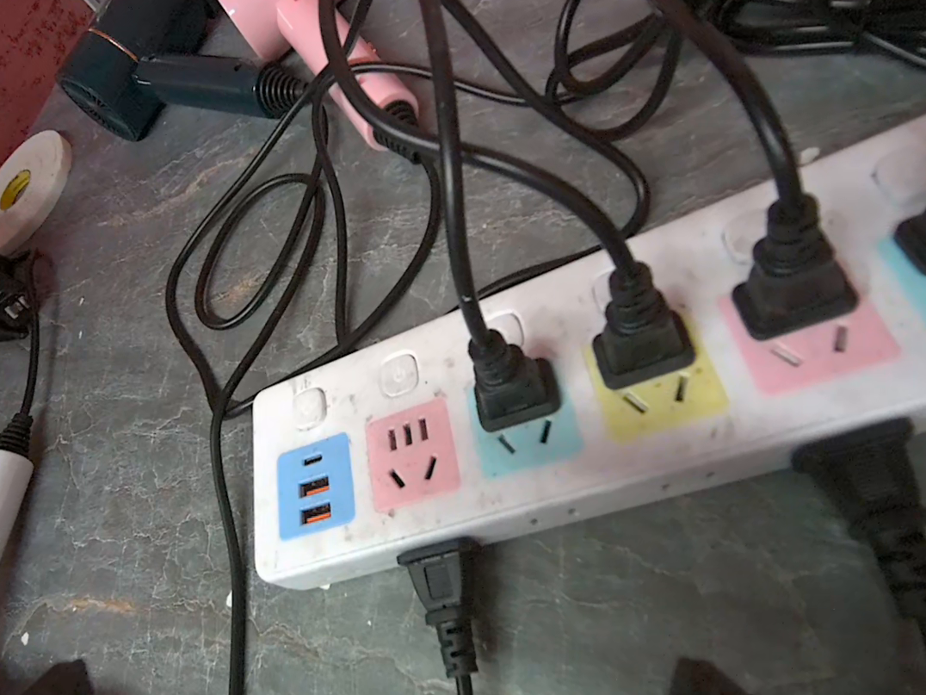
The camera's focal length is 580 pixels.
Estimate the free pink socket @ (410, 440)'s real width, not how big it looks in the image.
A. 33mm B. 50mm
A. 33mm
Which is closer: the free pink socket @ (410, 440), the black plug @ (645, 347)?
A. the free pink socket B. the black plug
B. the black plug
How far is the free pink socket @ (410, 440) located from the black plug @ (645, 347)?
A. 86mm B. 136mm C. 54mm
A. 86mm
